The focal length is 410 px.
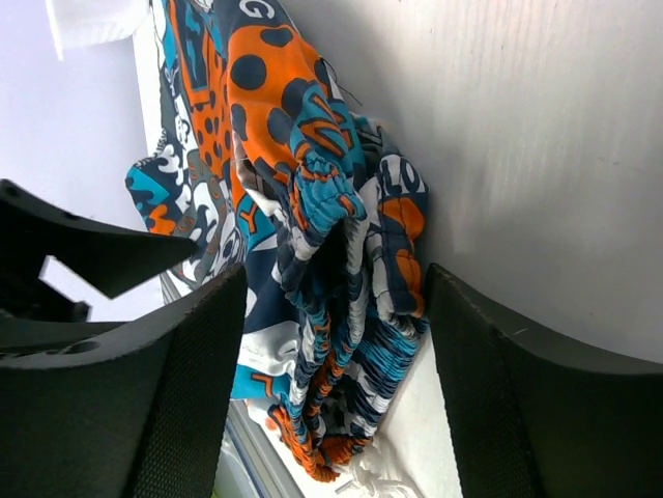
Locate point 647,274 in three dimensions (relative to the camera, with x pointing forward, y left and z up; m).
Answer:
(0.086, -0.067, -0.005)

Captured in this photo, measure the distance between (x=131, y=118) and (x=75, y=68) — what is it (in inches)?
4.29

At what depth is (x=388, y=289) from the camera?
0.12 m

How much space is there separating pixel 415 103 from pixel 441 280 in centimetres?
6.1

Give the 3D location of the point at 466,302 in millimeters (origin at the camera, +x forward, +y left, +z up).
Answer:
(103, -33, -13)

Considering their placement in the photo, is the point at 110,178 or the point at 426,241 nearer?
the point at 426,241

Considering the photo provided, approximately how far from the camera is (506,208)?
0.11 meters

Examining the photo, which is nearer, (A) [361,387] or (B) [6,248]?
(A) [361,387]

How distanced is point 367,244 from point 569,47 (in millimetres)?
69

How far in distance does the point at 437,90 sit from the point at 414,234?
0.05m

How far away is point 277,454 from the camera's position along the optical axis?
1.089ft

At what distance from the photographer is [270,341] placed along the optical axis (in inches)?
6.16

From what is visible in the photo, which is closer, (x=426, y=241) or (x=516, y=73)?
(x=516, y=73)

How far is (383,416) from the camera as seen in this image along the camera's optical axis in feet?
0.60

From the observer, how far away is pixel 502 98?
10.9cm

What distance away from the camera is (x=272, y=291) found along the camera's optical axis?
0.513ft

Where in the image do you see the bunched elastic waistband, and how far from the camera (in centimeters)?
(347, 301), 13.0 centimeters

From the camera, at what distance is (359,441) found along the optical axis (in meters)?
0.18
